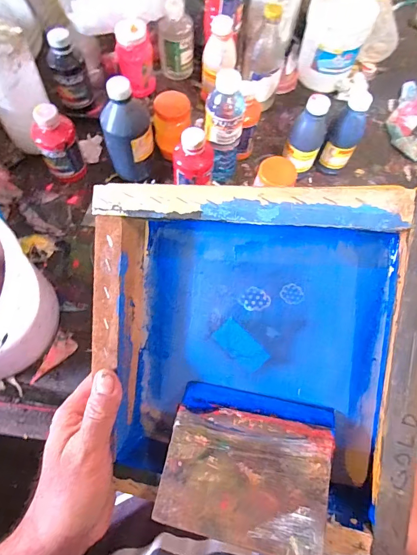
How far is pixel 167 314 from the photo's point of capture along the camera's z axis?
0.336 metres

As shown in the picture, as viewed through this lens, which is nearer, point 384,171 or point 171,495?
point 171,495

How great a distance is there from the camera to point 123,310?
30.7cm

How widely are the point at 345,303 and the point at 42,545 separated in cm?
28.6

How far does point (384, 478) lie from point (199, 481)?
0.127m

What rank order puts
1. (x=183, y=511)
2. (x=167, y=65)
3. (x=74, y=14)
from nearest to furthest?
(x=183, y=511) < (x=74, y=14) < (x=167, y=65)

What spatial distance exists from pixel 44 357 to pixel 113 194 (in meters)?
0.336

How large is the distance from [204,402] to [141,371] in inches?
2.71

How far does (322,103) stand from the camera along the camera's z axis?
0.546 meters

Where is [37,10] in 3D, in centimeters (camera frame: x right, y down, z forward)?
(-30.4, -47.4, 67.9)

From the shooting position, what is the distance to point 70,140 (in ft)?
1.895

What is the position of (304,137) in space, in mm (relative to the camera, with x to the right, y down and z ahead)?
(146, -213, 583)

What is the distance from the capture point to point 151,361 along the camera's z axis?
0.343 metres

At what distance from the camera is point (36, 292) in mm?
452

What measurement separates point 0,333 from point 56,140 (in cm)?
31.4

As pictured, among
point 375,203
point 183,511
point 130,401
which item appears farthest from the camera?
point 130,401

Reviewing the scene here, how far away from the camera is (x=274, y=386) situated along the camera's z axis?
30.8cm

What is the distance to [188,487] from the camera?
0.909 feet

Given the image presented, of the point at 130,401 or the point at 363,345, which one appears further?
the point at 130,401

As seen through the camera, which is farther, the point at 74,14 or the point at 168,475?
the point at 74,14

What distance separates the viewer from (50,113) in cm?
54.2

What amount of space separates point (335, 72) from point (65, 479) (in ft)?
2.521

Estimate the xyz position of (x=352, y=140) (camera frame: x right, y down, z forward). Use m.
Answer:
(0.230, -0.218, 0.607)
